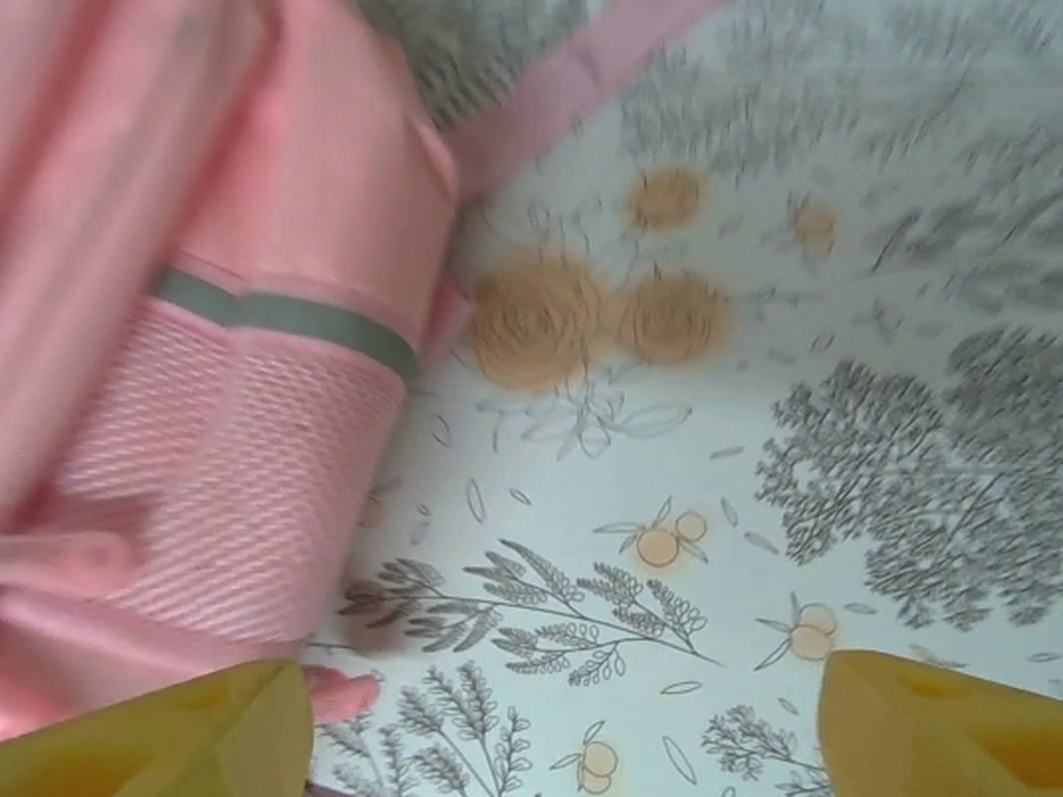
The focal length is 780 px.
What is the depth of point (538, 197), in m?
0.25
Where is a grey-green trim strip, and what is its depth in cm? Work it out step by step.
Pixel: (256, 310)
Edge pixels: (160, 281), (413, 355)
Apparent size = sqrt((413 - 160)^2 + (355 - 281)^2) = 264 px
True size ≈ 6.1 cm
Depth = focal length * true size / apparent size = 780 * 6.1 / 264 = 18.0 cm
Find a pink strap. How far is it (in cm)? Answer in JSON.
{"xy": [582, 72], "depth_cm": 25.4}
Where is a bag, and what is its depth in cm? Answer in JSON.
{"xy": [189, 185], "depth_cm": 18.1}
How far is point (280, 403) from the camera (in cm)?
17.3
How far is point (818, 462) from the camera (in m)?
0.22
